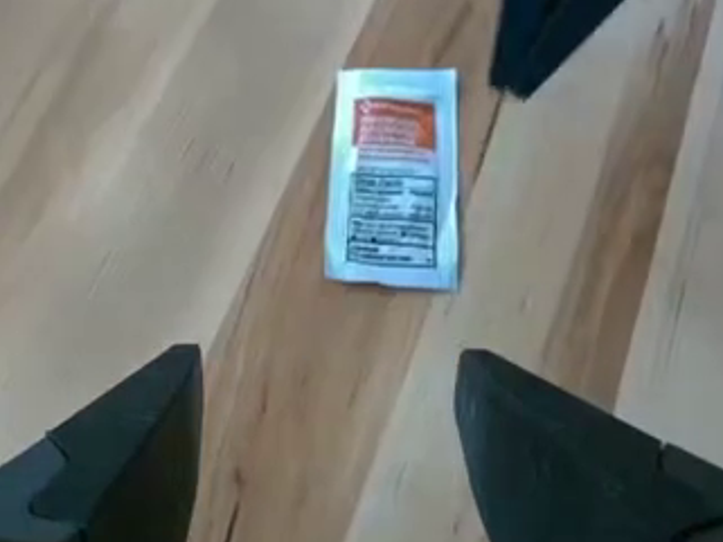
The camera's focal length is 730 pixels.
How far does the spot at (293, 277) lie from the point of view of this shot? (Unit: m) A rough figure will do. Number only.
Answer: 0.18
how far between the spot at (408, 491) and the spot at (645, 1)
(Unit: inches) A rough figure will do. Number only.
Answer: 6
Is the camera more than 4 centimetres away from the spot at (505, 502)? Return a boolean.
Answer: True
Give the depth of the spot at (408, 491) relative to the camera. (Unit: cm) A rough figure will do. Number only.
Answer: 16
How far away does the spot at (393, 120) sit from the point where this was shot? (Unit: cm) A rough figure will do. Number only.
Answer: 20
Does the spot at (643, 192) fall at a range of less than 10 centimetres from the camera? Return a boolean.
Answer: False
